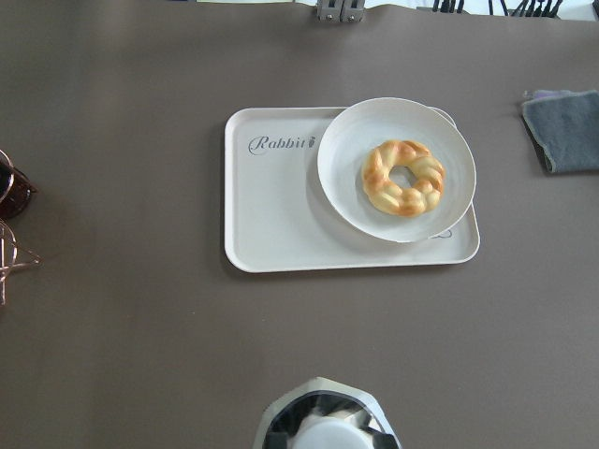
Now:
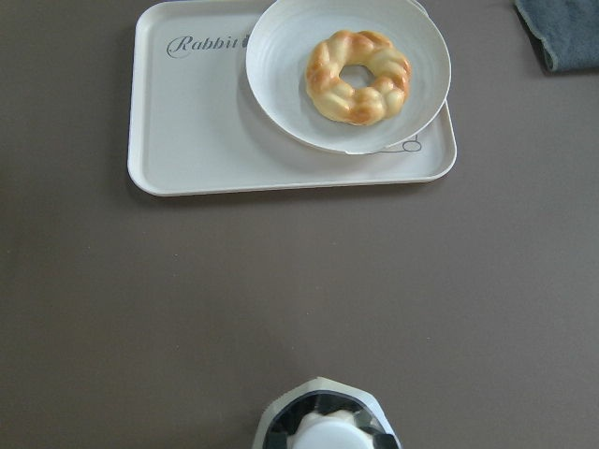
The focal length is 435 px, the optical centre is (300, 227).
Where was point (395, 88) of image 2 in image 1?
[433, 190]
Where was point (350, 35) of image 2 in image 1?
[398, 144]
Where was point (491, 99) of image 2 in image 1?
[505, 195]
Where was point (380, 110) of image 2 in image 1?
[422, 207]
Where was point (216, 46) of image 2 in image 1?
[288, 145]
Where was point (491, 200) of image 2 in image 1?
[506, 279]
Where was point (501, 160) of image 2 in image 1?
[513, 246]
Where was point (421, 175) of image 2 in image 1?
[453, 258]
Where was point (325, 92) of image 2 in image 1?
[379, 191]
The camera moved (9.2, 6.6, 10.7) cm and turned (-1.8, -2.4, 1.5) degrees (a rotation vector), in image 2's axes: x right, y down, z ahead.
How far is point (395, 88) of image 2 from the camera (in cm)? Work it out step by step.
Match in image 1: (433, 190)
Lens distortion: small
Without the rotation = (433, 190) rotated by (1.8, 2.4, -1.5) degrees = (452, 172)
Shift in y = 172 − 88 = 84 px
Pixels from centre = 172 − 227 = -55 px
Depth = (focal length × move down − pixels from centre × move ahead) / shift = (435 × 6.6 − (-55) × 10.7) / 84 = (2871 − (-588.5)) / 84 = 3459.5 / 84 = 41.2 cm
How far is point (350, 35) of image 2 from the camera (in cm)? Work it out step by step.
Match in image 1: (398, 144)
Lens distortion: small
Without the rotation = (398, 144) rotated by (1.8, 2.4, -1.5) degrees = (416, 126)
Shift in y = 126 − 35 = 91 px
Pixels from centre = 126 − 227 = -101 px
Depth = (focal length × move down − pixels from centre × move ahead) / shift = (435 × 6.6 − (-101) × 10.7) / 91 = (2871 − (-1080.7)) / 91 = 3951.7 / 91 = 43.4 cm
